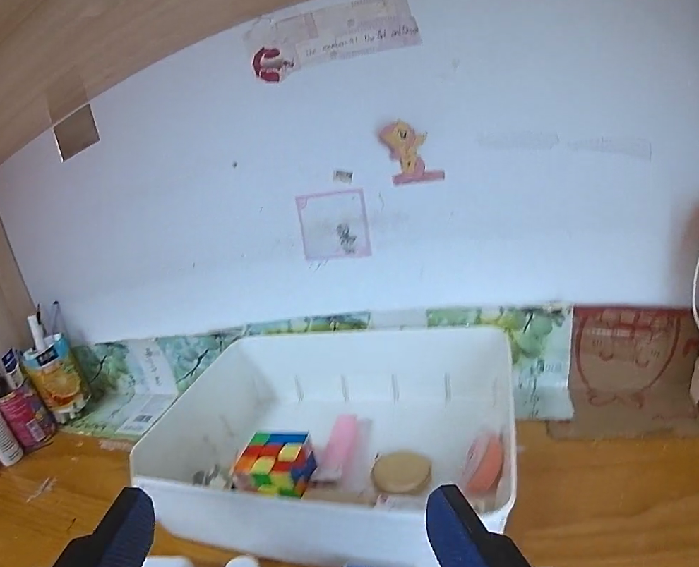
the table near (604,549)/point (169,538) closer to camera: the table near (604,549)
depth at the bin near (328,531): 250 millimeters
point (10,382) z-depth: 485 millimeters
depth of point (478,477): 306 millimeters
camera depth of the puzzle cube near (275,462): 334 millimeters
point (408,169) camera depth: 409 millimeters
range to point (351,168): 423 millimeters
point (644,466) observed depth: 308 millimeters
